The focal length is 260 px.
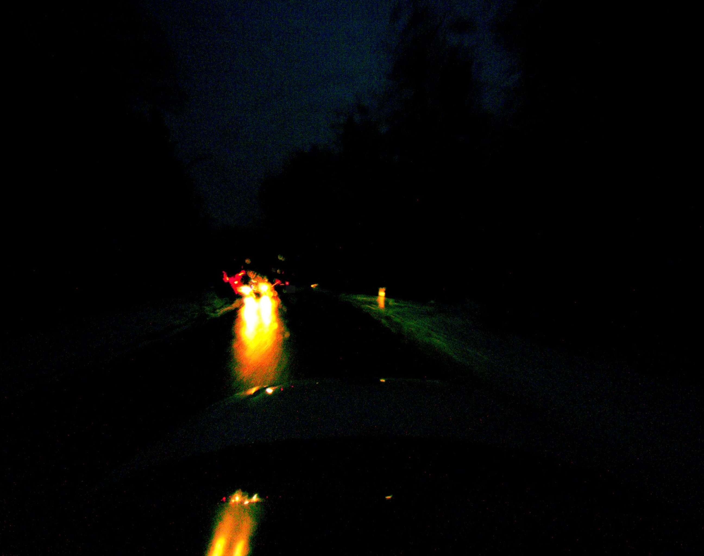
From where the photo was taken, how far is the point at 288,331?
7.83 m

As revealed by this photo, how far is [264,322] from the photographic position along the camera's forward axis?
10032mm

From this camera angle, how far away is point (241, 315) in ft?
40.8

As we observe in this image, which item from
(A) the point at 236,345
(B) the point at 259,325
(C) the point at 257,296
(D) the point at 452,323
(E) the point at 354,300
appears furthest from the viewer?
(C) the point at 257,296

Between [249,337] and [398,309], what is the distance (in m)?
7.72

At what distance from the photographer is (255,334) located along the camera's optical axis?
776 cm

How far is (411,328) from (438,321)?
10.7 feet

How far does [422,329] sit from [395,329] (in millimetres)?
1335

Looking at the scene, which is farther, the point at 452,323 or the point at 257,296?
the point at 257,296

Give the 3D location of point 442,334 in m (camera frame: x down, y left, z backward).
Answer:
(1.62, -2.42, -7.41)

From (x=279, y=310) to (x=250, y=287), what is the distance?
14025 mm

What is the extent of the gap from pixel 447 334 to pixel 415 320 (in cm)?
162

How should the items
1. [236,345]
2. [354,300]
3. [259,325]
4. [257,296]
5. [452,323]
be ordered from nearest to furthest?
1. [236,345]
2. [259,325]
3. [452,323]
4. [354,300]
5. [257,296]

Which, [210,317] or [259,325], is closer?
[259,325]

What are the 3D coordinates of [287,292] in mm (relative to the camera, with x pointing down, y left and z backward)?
(1724, 7623, -28824)

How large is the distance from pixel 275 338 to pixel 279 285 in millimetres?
22324

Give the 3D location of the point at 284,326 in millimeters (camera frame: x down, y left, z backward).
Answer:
(1651, 2434, -8879)

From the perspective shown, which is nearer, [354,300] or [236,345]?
[236,345]

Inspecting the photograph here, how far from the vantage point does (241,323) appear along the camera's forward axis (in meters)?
10.0

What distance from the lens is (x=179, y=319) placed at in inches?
450

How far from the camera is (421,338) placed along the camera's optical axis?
21.2ft

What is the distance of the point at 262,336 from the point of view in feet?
24.3

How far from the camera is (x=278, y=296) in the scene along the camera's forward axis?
93.5 feet
